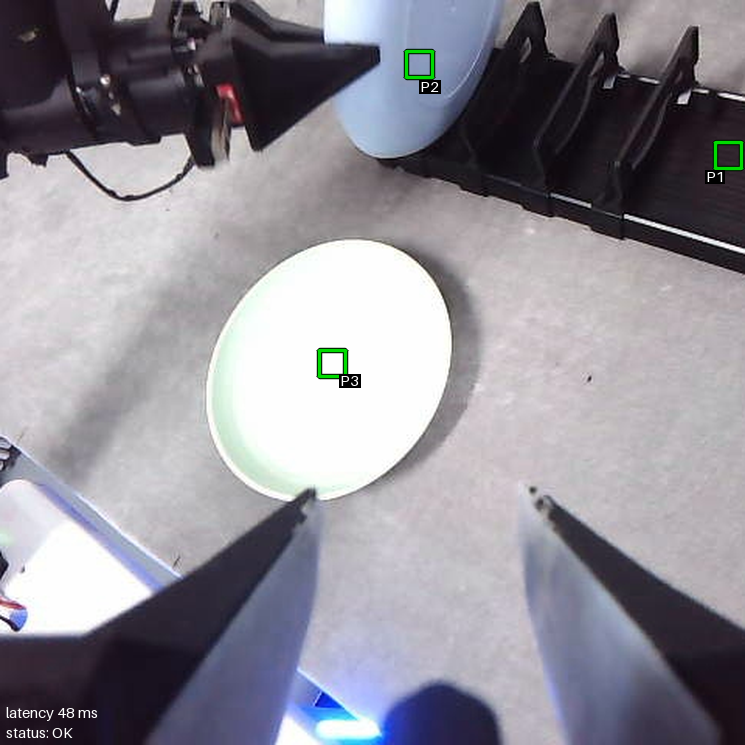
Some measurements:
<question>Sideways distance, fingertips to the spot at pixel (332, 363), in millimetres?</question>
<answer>Left by 74 mm.</answer>
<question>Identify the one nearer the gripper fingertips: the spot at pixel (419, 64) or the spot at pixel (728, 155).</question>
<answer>The spot at pixel (419, 64).</answer>
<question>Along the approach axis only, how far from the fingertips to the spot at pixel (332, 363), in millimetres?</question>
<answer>Approx. 382 mm.</answer>
